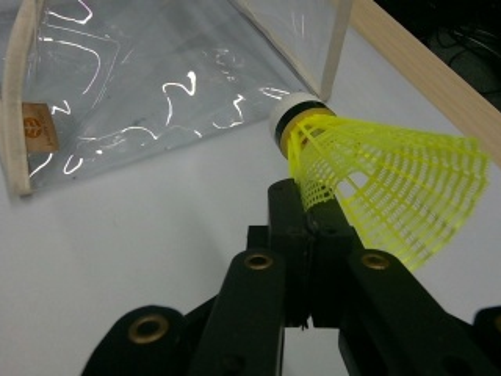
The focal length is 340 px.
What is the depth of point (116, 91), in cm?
27.5
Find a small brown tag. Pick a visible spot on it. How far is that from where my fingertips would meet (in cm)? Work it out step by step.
Where the fingertips would meet: pixel (295, 207), depth ~ 11.2 cm
Small brown tag: pixel (41, 143), depth ~ 21.9 cm
Forward = object depth - fingertip depth = 21.9 - 11.2 = 10.7 cm
Right of the fingertips ~ -15.6 cm
Down from the fingertips ~ -3.5 cm
Distance = sqrt(forward**2 + right**2 + down**2) = sqrt(10.7**2 + (-15.6)**2 + (-3.5)**2) = 19.2 cm
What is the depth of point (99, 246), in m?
0.210
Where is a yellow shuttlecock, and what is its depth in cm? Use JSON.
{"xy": [410, 210], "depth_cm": 10.8}
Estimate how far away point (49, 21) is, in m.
0.301
